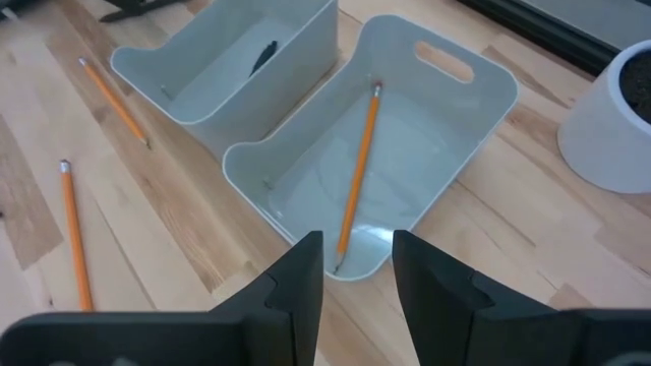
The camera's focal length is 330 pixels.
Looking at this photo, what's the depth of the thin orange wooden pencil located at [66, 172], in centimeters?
35.4 centimetres
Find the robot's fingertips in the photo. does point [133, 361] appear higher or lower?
lower
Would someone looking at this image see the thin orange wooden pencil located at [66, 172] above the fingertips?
yes
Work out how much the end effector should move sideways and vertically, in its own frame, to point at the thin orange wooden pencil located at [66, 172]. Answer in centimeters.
29.2 centimetres left and 5.5 centimetres down
